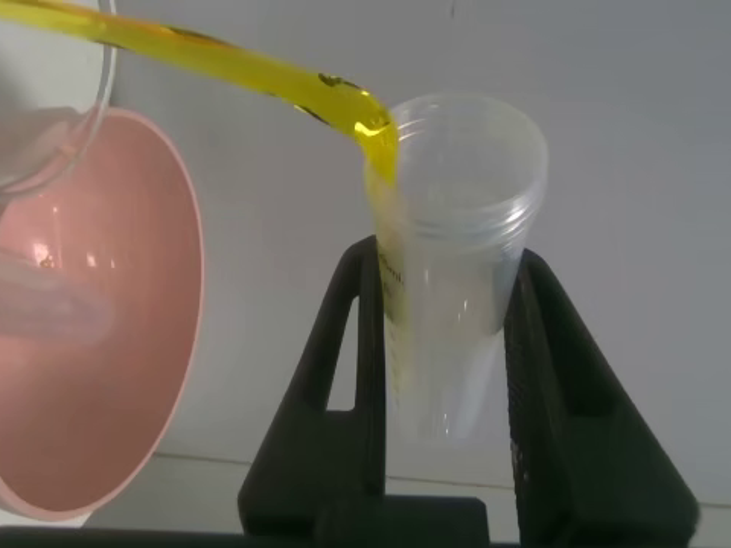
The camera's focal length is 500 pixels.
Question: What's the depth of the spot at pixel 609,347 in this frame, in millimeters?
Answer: 327 millimeters.

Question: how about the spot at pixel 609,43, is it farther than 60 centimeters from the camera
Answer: No.

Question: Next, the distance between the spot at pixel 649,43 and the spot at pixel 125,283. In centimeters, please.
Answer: 30.6 centimeters.

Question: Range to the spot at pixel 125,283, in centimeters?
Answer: 25.6 centimeters.

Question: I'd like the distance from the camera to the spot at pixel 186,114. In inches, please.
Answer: 11.7 inches.

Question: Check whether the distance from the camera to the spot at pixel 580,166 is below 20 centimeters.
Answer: No.

